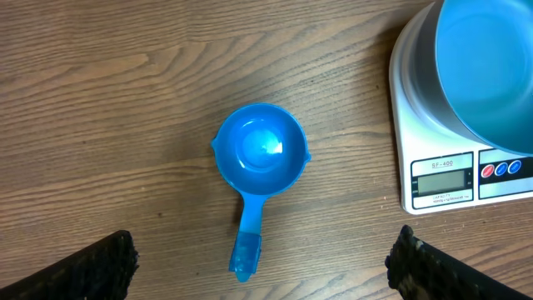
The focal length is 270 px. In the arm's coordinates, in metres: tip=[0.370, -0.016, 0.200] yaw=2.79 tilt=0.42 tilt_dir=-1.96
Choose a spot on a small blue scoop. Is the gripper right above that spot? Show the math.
Small blue scoop: pixel (258, 167)
Going straight down, the gripper lands at: (263, 174)
Gap right in the image ≈ -0.006 m
Gap up in the image ≈ 0.007 m
Image right, in the arm's axes = (cos(yaw), sin(yaw)) = (cos(2.79), sin(2.79)) = (-0.939, 0.344)
Image up, in the arm's axes = (-sin(yaw), cos(yaw)) = (-0.344, -0.939)
Move = gap right × image right + gap up × image up = -0.006 × (-0.939, 0.344) + 0.007 × (-0.344, -0.939) = (0.003, -0.009) m
Target = tip + move = (0.370, -0.016) + (0.003, -0.009) = (0.373, -0.025) m
Distance to move = √(0.003² + (-0.009)²) = 0.009 m
Lined up (within 0.02 m)? 0.009 < 0.02, so yes
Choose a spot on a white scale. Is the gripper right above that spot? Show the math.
White scale: pixel (442, 180)
Going straight down, the gripper lands at: (263, 174)
Gap right in the image ≈ 0.191 m
Gap up in the image ≈ -0.004 m
Image right, in the arm's axes = (cos(yaw), sin(yaw)) = (cos(2.79), sin(2.79)) = (-0.939, 0.344)
Image up, in the arm's axes = (-sin(yaw), cos(yaw)) = (-0.344, -0.939)
Move = gap right × image right + gap up × image up = 0.191 × (-0.939, 0.344) + (-0.004) × (-0.344, -0.939) = (-0.178, 0.069) m
Target = tip + move = (0.370, -0.016) + (-0.178, 0.069) = (0.192, 0.053) m
Distance to move = √((-0.178)² + 0.069²) = 0.191 m
Lined up (within 0.02 m)? 0.191 ≥ 0.02, so no
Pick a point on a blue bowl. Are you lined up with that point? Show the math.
Blue bowl: pixel (491, 75)
Going straight down, the gripper lands at: (263, 174)
Gap right in the image ≈ 0.220 m
Gap up in the image ≈ 0.102 m
Image right, in the arm's axes = (cos(yaw), sin(yaw)) = (cos(2.79), sin(2.79)) = (-0.939, 0.344)
Image up, in the arm's axes = (-sin(yaw), cos(yaw)) = (-0.344, -0.939)
Move = gap right × image right + gap up × image up = 0.220 × (-0.939, 0.344) + 0.102 × (-0.344, -0.939) = (-0.242, -0.020) m
Target = tip + move = (0.370, -0.016) + (-0.242, -0.020) = (0.128, -0.036) m
Distance to move = √((-0.242)² + (-0.020)²) = 0.243 m
Lined up (within 0.02 m)? 0.243 ≥ 0.02, so no
